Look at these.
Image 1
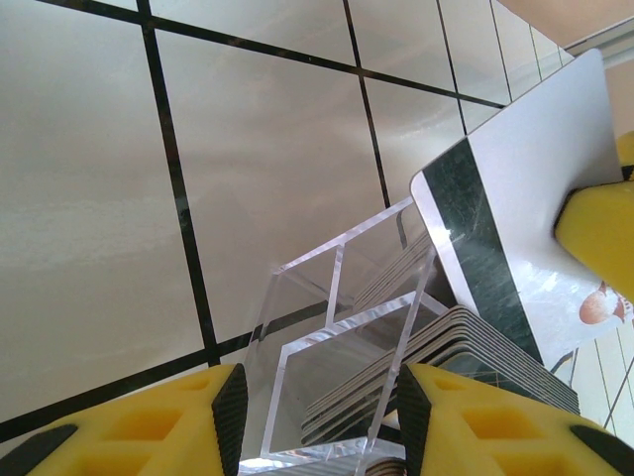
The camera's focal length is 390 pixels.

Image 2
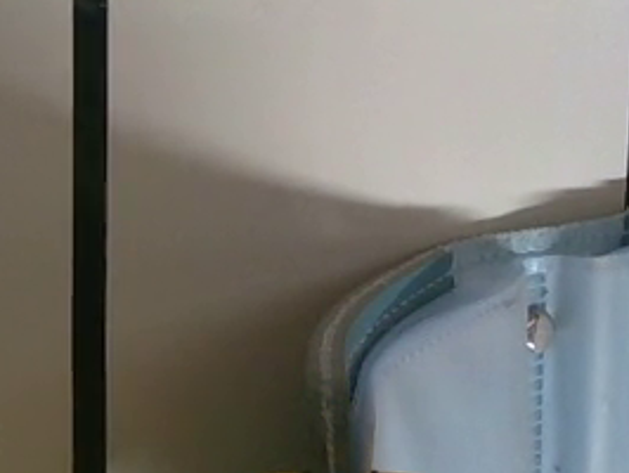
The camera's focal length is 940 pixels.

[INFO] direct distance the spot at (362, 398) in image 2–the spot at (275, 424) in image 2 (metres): 0.021
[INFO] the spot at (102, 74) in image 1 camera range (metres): 0.104
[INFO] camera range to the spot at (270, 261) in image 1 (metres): 0.133
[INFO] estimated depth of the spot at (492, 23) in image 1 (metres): 0.316
